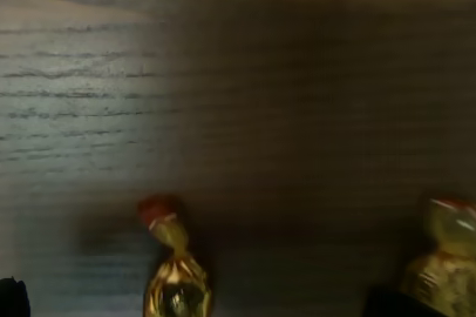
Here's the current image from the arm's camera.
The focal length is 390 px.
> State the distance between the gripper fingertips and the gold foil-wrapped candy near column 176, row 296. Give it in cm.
~1.3 cm
